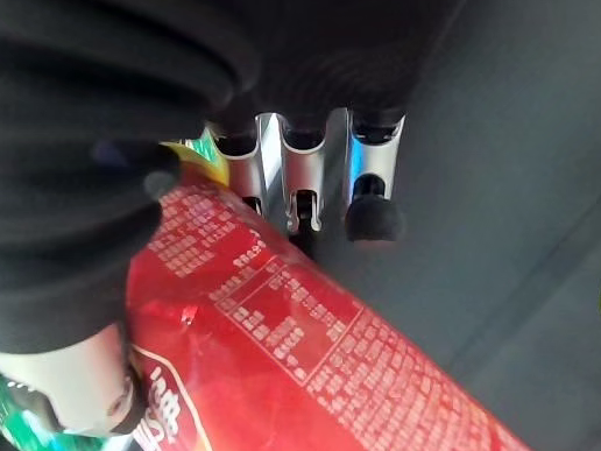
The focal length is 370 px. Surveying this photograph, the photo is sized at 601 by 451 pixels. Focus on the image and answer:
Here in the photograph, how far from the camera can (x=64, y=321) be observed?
0.213ft

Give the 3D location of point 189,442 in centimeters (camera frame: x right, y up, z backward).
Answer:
(-2.5, -4.8, -7.8)

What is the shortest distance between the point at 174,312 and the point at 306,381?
0.126 feet

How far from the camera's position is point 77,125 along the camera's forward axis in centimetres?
5.1

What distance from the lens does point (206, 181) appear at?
133 mm

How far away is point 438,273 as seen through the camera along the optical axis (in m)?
0.488

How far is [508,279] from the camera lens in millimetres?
455

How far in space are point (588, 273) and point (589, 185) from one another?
100mm

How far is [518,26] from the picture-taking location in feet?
1.348

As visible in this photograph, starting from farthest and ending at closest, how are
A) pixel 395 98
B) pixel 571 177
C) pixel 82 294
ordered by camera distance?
pixel 571 177 > pixel 395 98 > pixel 82 294

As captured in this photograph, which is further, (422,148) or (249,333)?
(422,148)

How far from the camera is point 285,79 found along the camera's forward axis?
77 millimetres

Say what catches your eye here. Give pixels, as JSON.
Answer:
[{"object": "red can", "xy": [329, 393]}]

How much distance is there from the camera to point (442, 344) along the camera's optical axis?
0.502 meters

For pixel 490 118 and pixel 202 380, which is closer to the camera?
pixel 202 380

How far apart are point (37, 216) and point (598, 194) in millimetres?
508

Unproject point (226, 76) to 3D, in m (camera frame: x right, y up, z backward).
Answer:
(-0.012, 0.025, -0.064)
